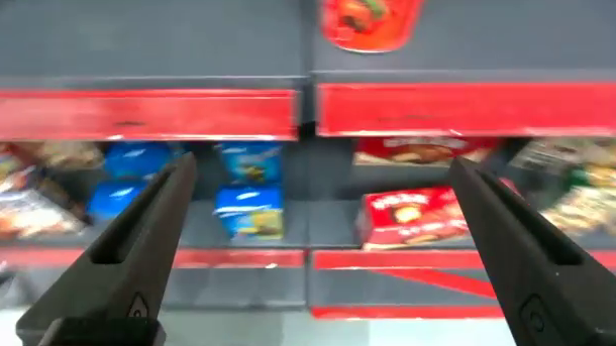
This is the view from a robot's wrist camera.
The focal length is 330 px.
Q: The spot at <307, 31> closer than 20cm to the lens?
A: no
